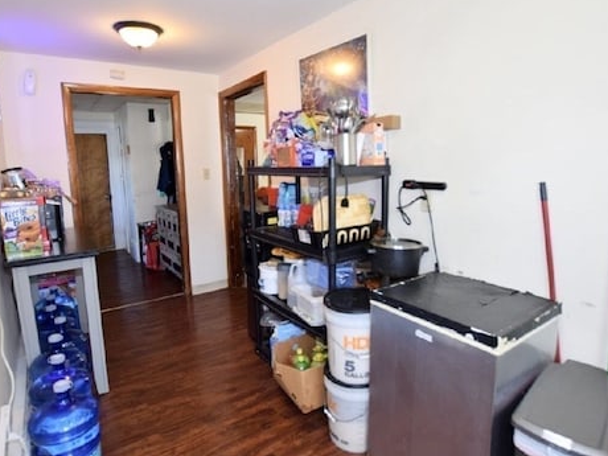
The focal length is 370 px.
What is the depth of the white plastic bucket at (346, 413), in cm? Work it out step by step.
Edge pixels: (328, 372), (364, 452)
Real size ≈ 39.4 cm
Size in pixels = √((364 − 328)² + (452 − 372)²) = 88 px
Distance = focal length × real size / size in pixels = 370 × 39.4 / 88 = 165.7 cm
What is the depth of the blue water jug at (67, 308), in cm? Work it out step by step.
Edge pixels: (61, 288), (66, 329)
Real size ≈ 27.2 cm
Size in pixels = √((66 − 61)² + (329 − 288)²) = 41 px
Distance = focal length × real size / size in pixels = 370 × 27.2 / 41 = 245.5 cm
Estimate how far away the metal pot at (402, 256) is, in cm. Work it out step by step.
Edge pixels: (369, 249), (428, 249)
Real size ≈ 27.5 cm
Size in pixels = 428 − 369 = 59 px
Distance = focal length × real size / size in pixels = 370 × 27.5 / 59 = 172.5 cm
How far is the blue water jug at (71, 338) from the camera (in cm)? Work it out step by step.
Edge pixels: (73, 318), (73, 361)
Real size ≈ 25.4 cm
Size in pixels = 361 − 318 = 43 px
Distance = focal length × real size / size in pixels = 370 × 25.4 / 43 = 218.6 cm
